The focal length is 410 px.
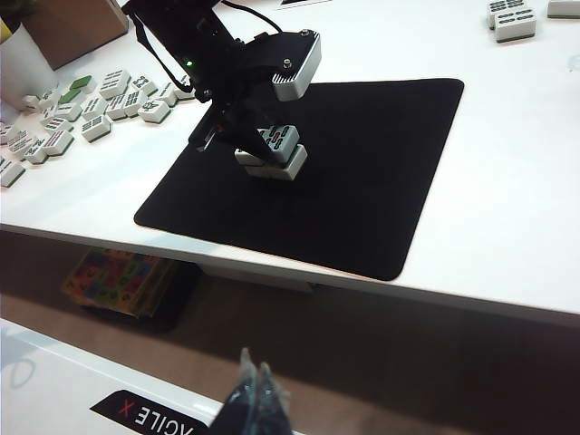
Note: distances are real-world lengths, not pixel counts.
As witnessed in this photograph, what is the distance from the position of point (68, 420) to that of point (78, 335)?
119.1 centimetres

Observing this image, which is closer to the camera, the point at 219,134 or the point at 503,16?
the point at 219,134

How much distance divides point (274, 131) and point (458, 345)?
78.3 centimetres

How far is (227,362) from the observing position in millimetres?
1181

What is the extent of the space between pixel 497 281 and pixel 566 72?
27.7 centimetres

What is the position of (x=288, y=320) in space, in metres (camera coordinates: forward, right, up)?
(1.201, -0.019, -0.304)

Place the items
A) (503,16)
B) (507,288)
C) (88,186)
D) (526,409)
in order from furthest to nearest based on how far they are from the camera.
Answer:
(526,409)
(88,186)
(503,16)
(507,288)

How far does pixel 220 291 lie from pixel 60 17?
2.832 ft

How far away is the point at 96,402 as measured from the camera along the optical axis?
0.403 meters

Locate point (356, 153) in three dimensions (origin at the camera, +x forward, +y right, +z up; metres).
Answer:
(0.486, 0.073, 0.074)

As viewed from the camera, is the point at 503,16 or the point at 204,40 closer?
the point at 204,40

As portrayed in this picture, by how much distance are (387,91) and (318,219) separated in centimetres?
21.4

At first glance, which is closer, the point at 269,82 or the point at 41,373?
the point at 269,82

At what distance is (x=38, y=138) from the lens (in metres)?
0.808

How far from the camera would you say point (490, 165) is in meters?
0.414

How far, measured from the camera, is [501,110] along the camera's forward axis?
0.454 meters

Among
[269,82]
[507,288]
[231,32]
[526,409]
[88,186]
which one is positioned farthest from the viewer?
[526,409]

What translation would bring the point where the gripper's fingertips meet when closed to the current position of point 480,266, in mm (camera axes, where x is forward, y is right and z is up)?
(258, 167, -6)

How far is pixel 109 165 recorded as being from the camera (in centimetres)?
66.3

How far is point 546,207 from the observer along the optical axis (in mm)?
366

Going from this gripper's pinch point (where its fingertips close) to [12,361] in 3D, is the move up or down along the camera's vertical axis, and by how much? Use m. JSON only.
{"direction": "down", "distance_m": 0.131}

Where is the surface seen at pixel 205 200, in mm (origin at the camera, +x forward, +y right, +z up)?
(527, -115, 20)

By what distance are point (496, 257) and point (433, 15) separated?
1.379 ft

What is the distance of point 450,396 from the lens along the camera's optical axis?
93.7 centimetres

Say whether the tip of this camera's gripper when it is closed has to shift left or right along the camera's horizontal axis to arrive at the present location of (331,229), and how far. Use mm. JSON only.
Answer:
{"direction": "right", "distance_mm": 47}

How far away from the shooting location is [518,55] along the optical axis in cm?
49.8

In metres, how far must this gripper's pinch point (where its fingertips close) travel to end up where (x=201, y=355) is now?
1.220
